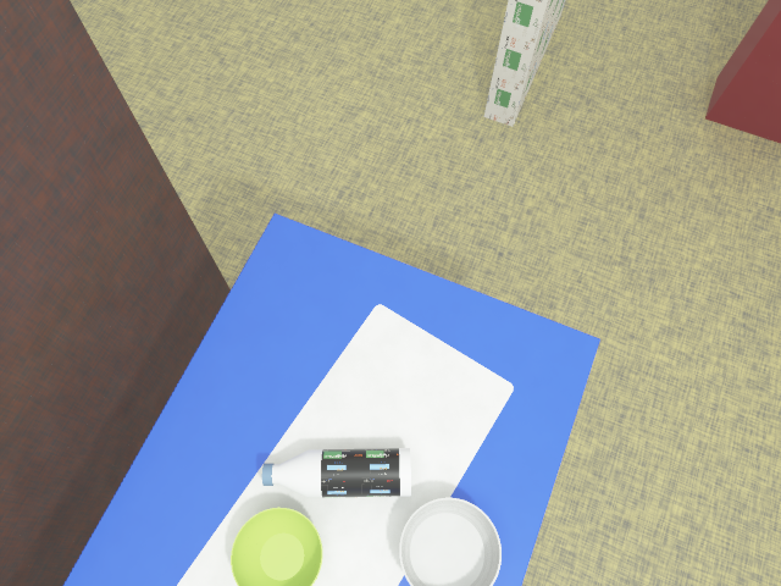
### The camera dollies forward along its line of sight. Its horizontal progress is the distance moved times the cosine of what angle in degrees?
67

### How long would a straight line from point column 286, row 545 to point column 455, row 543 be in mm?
233

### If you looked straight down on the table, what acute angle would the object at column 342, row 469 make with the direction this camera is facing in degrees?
89

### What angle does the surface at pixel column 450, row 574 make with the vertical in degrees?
90

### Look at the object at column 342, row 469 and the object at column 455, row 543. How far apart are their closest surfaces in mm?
22

